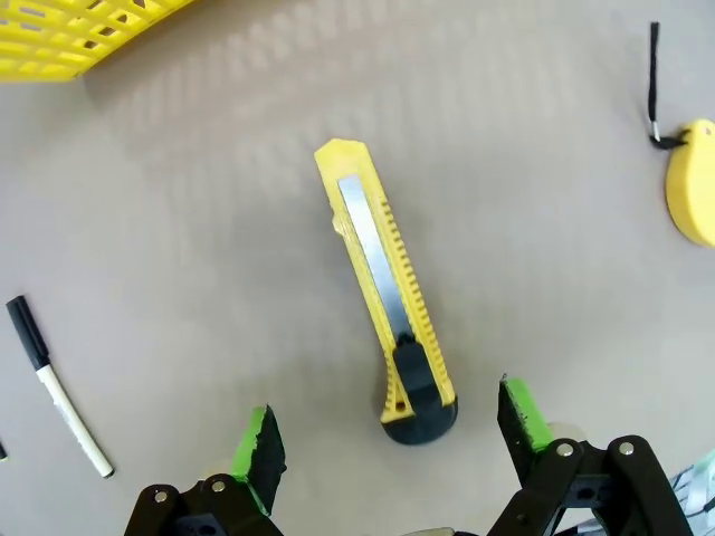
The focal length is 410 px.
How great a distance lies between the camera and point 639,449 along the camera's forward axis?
7.6 cm

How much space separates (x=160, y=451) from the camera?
0.708ft

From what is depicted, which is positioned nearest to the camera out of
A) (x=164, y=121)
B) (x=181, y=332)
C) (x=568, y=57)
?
(x=568, y=57)

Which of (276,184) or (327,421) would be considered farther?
(327,421)

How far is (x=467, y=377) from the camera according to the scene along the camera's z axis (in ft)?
0.61

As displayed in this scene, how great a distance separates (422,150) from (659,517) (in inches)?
6.26

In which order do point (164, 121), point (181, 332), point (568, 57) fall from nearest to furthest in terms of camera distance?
point (568, 57), point (164, 121), point (181, 332)

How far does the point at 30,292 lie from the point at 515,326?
11.44 inches

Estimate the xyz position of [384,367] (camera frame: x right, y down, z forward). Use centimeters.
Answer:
(1.4, 4.5, 19.0)

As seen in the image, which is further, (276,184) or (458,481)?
(458,481)

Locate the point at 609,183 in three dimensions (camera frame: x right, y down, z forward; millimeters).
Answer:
(120, -42, 163)

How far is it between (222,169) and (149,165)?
0.140ft

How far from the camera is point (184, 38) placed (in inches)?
6.62

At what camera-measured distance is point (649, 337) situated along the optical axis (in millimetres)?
174

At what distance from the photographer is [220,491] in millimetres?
86

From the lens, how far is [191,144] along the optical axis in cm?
17.8

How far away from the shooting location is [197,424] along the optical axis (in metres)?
0.21

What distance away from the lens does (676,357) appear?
174 millimetres

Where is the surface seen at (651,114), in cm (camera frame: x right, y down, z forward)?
(14.5, -7.7, 15.0)

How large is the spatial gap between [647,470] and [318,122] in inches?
6.88

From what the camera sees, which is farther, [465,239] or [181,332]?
[181,332]

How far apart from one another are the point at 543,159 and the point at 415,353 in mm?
105
